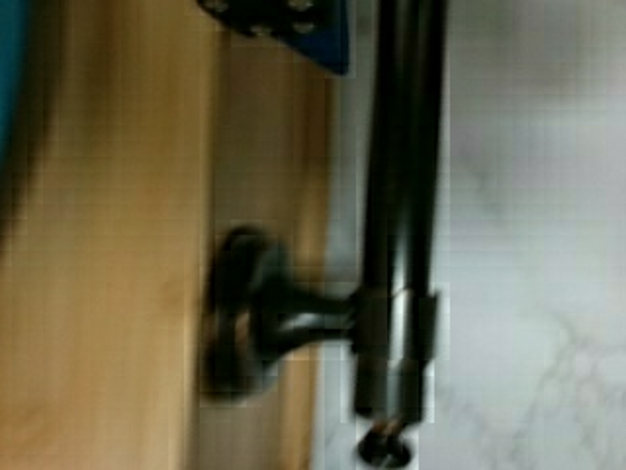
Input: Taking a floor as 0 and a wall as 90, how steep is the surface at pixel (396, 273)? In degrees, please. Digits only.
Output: 7
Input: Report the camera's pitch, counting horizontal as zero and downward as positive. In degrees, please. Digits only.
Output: 75
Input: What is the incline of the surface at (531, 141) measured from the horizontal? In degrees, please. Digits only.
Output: 0
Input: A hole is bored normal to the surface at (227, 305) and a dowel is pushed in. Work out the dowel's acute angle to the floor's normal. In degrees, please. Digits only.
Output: 46
